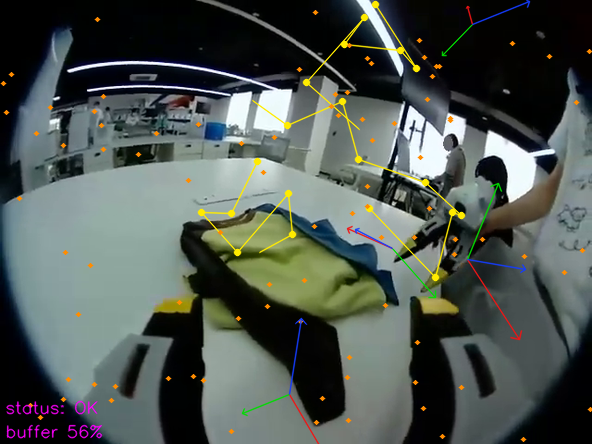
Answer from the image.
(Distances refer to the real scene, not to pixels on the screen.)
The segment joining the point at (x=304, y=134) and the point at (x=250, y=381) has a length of 464 cm.
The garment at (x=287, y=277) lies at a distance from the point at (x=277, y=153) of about 274 cm.
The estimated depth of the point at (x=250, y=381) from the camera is 13 cm.
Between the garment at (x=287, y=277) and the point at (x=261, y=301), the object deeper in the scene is the garment at (x=287, y=277).
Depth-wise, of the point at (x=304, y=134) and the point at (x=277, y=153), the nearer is the point at (x=277, y=153).
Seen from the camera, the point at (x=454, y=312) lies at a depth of 7 cm.
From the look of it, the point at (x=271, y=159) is 281 cm from the camera.
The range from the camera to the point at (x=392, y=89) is 362 cm.
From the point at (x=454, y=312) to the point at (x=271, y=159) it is 294 cm.
